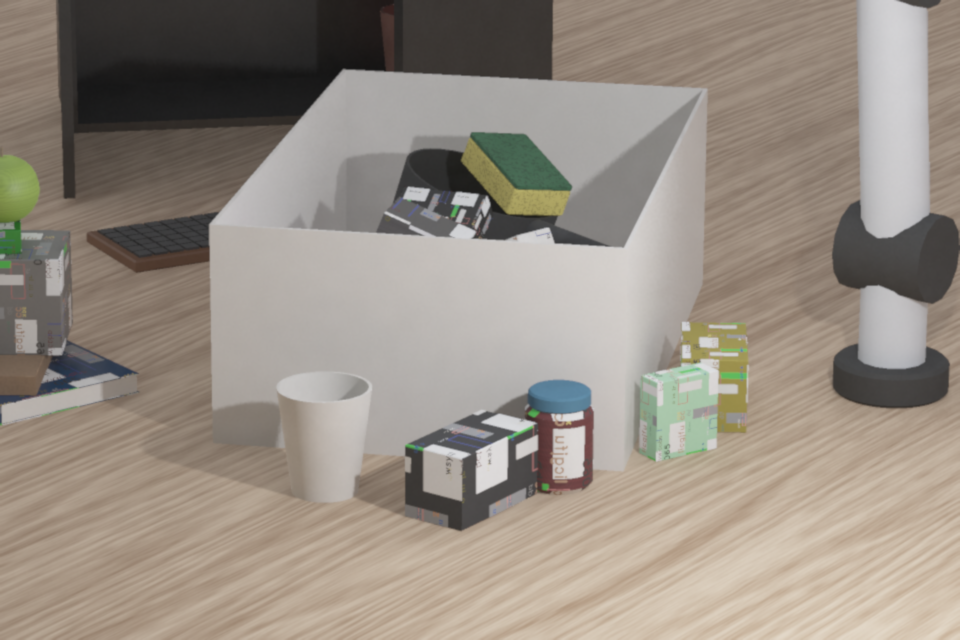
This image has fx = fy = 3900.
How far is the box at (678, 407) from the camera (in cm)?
376.9
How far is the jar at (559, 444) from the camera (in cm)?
362.6
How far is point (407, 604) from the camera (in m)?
3.38
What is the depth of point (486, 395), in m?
3.70
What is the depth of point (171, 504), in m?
3.61
